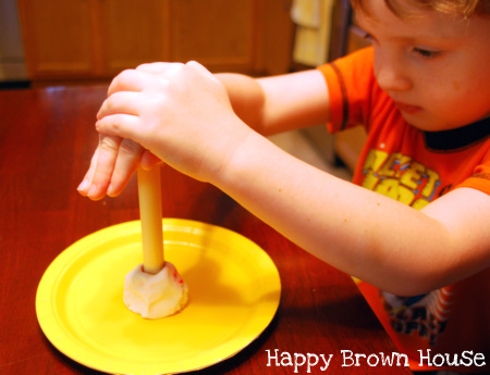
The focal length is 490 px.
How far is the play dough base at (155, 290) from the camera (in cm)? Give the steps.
Opposite edges: (122, 290), (188, 290)
Physical span ≈ 6.9 cm
Span in pixels = 188 - 122 = 66 px
Depth = focal length * physical span / span in pixels = 490 * 6.9 / 66 = 51.2 cm
